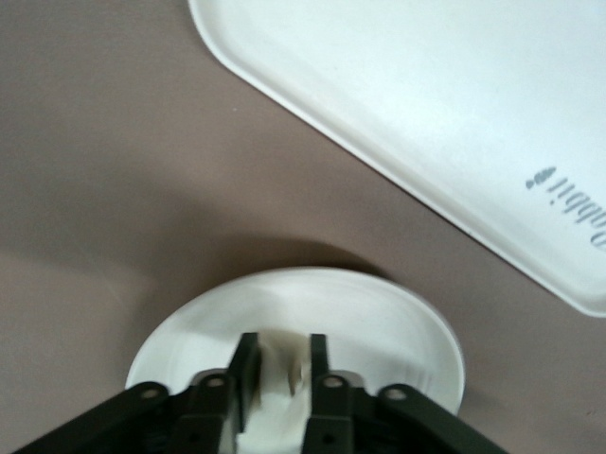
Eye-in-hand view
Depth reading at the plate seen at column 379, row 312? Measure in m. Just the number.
0.186
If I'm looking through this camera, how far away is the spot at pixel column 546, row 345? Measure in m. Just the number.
0.238
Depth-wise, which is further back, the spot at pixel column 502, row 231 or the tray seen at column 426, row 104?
spot at pixel column 502, row 231
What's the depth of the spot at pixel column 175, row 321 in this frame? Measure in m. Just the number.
0.167
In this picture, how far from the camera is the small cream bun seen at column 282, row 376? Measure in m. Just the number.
0.156
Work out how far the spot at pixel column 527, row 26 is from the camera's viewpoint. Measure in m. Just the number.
0.157
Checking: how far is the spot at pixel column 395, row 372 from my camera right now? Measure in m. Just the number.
0.202
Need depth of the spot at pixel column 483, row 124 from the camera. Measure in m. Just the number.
0.173
